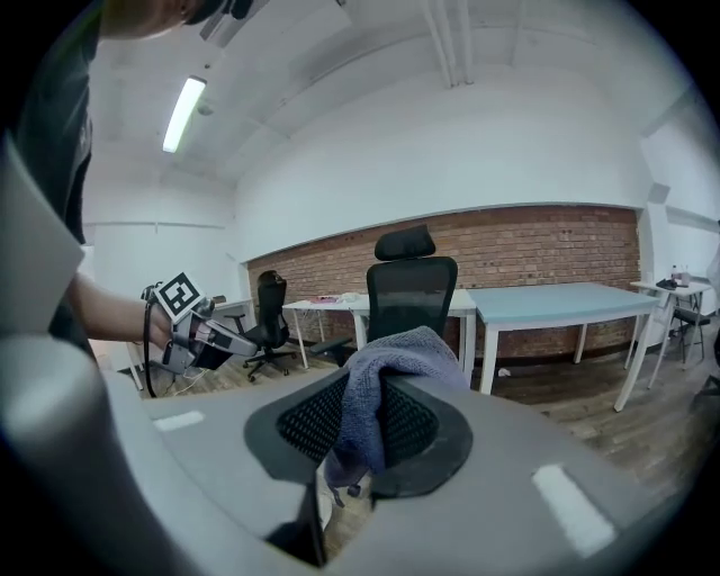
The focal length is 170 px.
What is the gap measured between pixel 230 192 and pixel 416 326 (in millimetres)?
3965

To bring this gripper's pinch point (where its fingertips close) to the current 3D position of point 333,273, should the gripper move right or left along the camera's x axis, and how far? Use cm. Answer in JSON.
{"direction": "left", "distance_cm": 33.7}

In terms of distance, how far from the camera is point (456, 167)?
1.111 m

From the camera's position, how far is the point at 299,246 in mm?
2144

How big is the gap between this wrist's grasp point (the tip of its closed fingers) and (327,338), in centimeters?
214.2

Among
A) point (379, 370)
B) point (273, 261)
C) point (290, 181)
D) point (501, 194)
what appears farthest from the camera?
point (273, 261)

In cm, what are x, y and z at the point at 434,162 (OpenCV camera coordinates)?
(60.0, -106.7, 117.9)

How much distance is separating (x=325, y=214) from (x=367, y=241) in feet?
1.830

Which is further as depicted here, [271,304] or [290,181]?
[290,181]

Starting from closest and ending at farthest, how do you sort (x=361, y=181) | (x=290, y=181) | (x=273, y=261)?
(x=361, y=181) < (x=290, y=181) < (x=273, y=261)

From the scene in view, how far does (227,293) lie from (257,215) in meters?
1.511

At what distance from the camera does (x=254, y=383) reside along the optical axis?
1428 millimetres

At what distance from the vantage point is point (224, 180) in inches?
95.64

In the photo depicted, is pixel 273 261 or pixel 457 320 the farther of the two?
pixel 273 261

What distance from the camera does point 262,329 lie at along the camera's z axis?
59.28 inches

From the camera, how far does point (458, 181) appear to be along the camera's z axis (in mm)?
1128

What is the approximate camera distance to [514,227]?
107.0 cm

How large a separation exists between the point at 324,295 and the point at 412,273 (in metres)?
1.430

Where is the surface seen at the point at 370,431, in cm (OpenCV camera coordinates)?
(0.5, 9.5, 9.4)

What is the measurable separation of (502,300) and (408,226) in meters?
0.996

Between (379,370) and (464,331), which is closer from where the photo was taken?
(379,370)

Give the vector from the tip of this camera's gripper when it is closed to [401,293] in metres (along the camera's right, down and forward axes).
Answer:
(0.198, -0.034, 0.747)

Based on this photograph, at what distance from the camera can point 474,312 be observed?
0.832 metres

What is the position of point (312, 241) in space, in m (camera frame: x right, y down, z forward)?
(-0.603, -0.566, 1.923)

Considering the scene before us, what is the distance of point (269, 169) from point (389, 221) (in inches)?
86.38

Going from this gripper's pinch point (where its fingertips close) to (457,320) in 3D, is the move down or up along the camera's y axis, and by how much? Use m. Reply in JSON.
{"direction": "down", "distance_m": 0.218}

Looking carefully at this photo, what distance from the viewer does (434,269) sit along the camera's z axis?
29.25 inches
